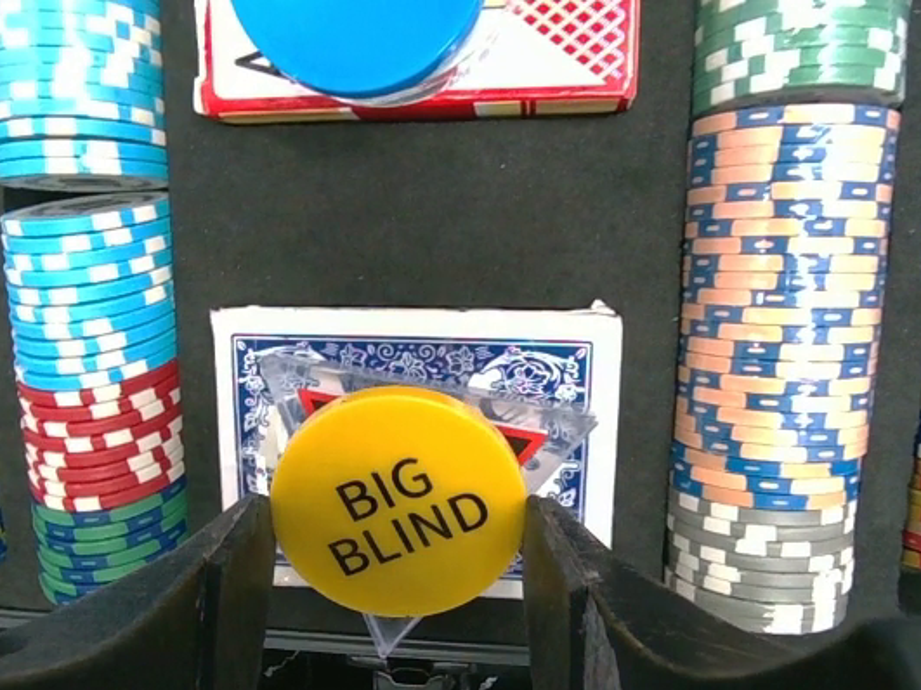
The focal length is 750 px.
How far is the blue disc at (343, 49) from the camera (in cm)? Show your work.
Physical size: about 3.7 cm
Opposite edges: (259, 49), (458, 49)
Size in the image = 458 - 259 = 199 px
Distance = focal length * physical size / size in the image = 750 * 3.7 / 199 = 13.9 cm
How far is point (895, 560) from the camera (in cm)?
16.6
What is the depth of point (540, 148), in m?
0.158
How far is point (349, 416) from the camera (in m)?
0.141
